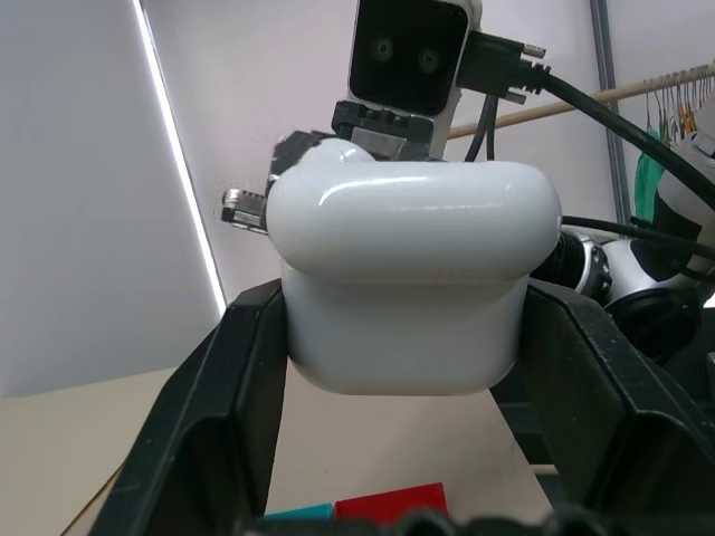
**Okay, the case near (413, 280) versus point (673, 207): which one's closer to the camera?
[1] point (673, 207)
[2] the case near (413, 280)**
[2] the case near (413, 280)

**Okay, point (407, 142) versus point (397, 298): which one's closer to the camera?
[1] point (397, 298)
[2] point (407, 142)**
[1] point (397, 298)

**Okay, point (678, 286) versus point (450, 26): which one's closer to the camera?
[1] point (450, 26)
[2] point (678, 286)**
[1] point (450, 26)

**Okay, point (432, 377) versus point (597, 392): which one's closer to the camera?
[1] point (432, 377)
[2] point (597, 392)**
[2] point (597, 392)

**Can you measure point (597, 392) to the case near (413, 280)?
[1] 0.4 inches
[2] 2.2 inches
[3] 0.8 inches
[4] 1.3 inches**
[4] 1.3 inches

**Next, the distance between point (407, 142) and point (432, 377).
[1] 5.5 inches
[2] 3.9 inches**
[2] 3.9 inches

